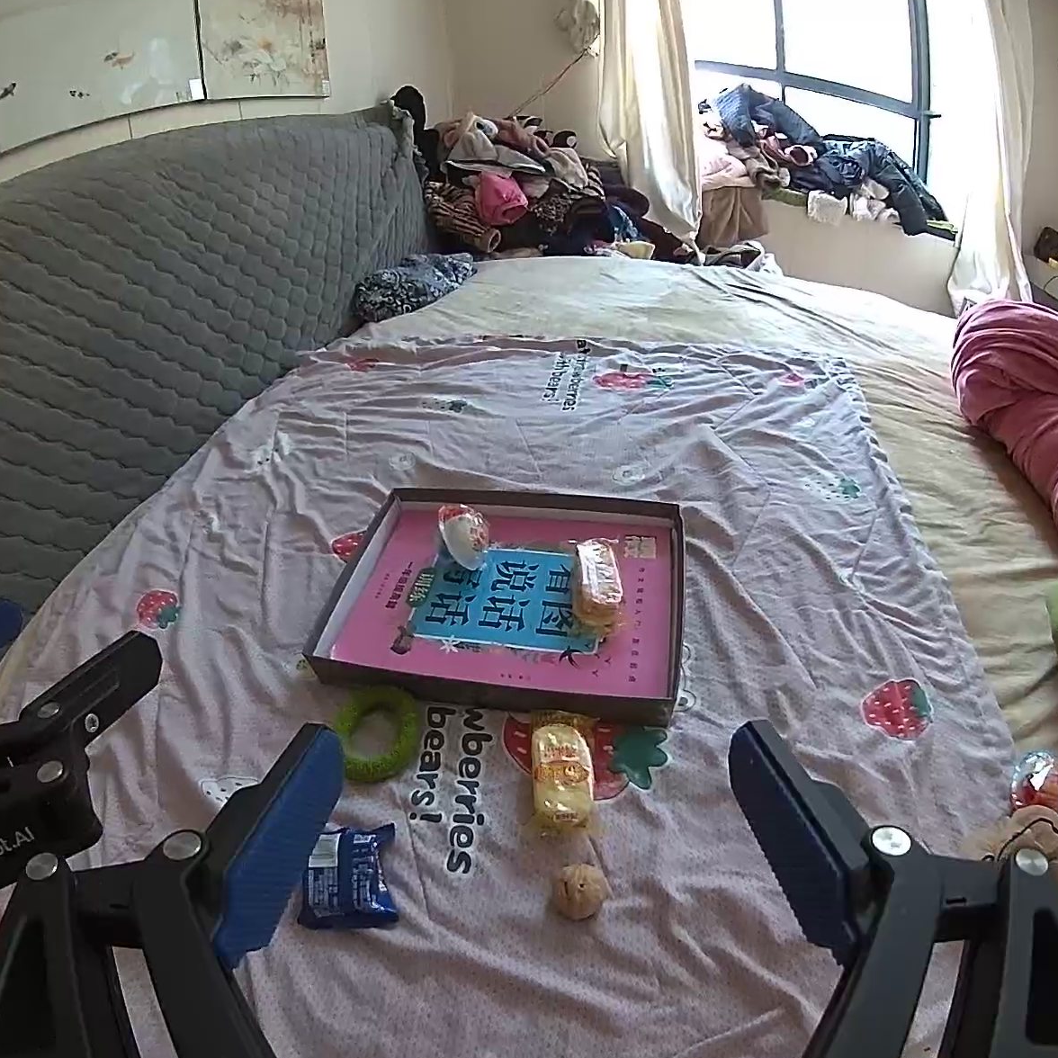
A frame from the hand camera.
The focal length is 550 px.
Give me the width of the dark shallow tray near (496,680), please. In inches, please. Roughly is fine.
13

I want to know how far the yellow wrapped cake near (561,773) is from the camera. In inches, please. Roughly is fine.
14

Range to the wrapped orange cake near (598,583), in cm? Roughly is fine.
47

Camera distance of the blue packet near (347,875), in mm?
304

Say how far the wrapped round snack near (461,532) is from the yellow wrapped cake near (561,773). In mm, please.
245

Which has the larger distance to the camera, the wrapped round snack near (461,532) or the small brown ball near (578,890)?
wrapped round snack

